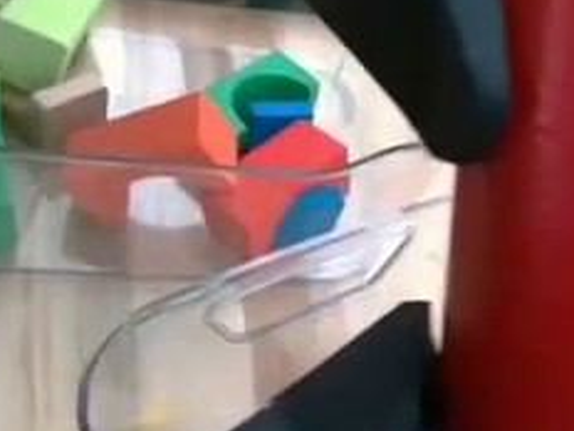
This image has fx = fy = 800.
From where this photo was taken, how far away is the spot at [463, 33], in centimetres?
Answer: About 7.2 centimeters
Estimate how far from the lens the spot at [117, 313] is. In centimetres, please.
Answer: About 35.1 centimeters
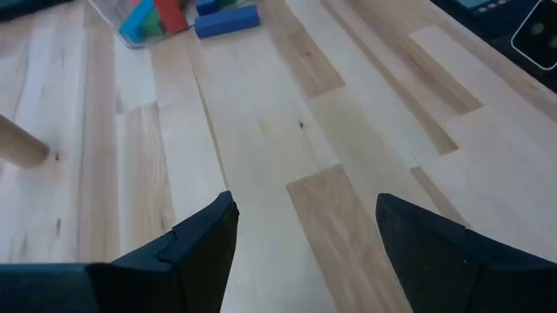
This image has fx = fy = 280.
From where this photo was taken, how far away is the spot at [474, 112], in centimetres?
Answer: About 22.7 centimeters
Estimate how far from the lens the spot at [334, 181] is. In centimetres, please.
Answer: About 21.3 centimeters
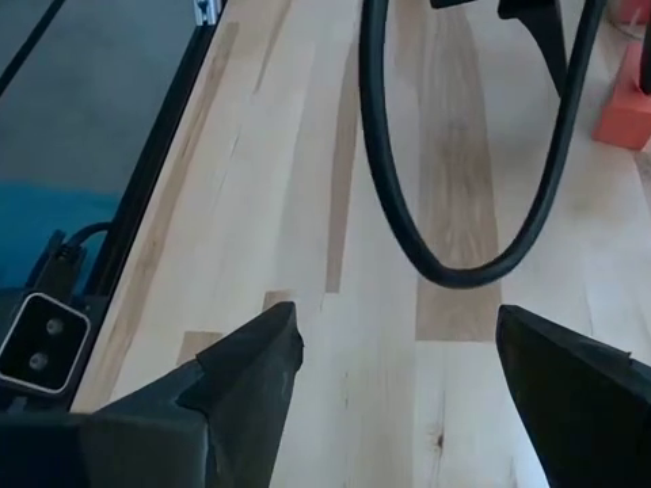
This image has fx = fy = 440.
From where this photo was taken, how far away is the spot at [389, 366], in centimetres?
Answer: About 22.6 centimeters
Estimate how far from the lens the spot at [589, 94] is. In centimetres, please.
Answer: About 29.1 centimeters
